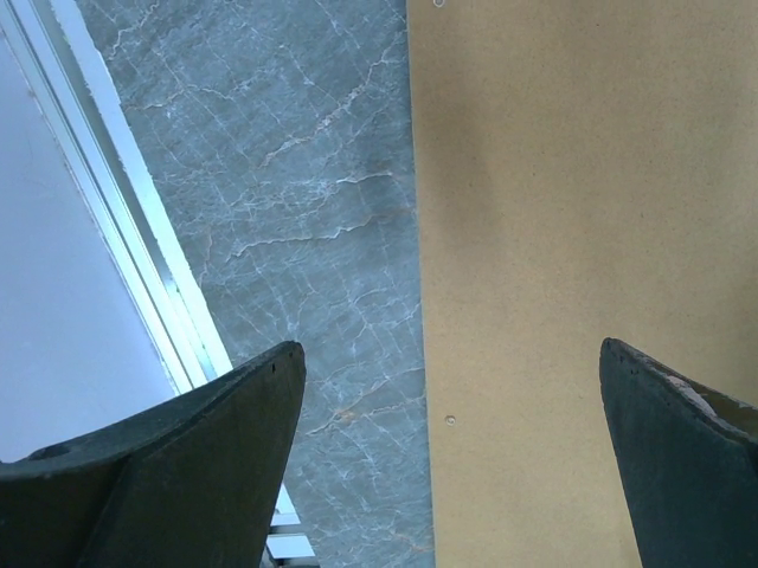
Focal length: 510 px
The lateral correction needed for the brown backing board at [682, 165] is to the right.
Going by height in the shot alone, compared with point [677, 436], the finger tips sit higher.
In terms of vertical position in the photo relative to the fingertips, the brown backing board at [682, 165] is further up.
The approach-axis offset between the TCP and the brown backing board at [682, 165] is 0.084 m.
